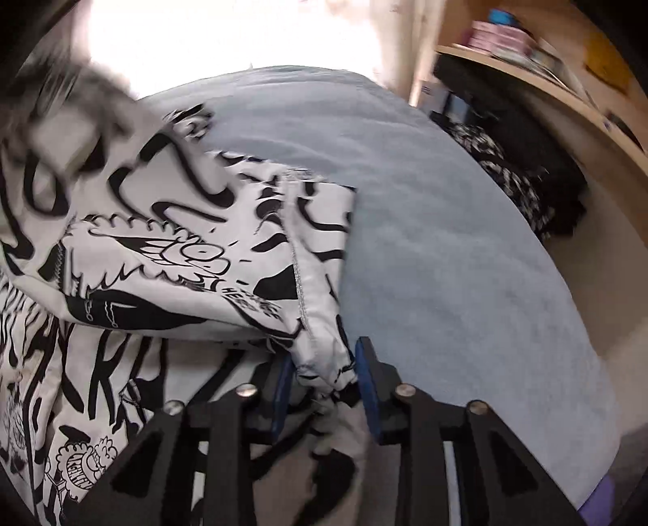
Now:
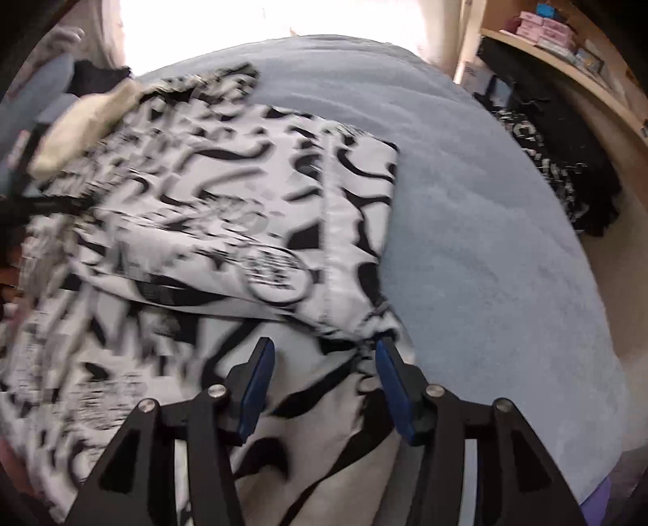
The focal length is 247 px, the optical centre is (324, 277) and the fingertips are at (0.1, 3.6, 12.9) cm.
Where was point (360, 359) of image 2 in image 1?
[316, 417]
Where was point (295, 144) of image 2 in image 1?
[256, 193]
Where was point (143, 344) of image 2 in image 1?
[116, 410]
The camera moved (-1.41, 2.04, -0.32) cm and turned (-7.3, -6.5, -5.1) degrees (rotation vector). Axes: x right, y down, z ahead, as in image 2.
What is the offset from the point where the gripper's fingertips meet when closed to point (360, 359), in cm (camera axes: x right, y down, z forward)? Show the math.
In image 1: (316, 417)
Lens distortion: too large to triangulate
Depth by eye ≈ 13.4 cm
Right of the camera ≈ 2.1 cm
Down from the camera ≈ 4.7 cm
Offset = (right, down, depth) - fingertips = (2.1, 4.7, 13.4) - (0.1, 3.6, 12.9) = (2.0, 1.1, 0.5) cm
Is that point where the fingertips would close? maybe
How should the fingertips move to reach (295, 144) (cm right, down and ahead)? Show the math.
In image 1: (256, 193)
Lens distortion: too large to triangulate
Depth by eye ≈ 24.4 cm
Right of the camera ≈ -3.2 cm
Down from the camera ≈ -14.7 cm
Offset = (right, down, depth) - fingertips = (-3.2, -14.7, 24.4) - (0.1, 3.6, 12.9) = (-3.3, -18.3, 11.5) cm
Is that point where the fingertips would close? no
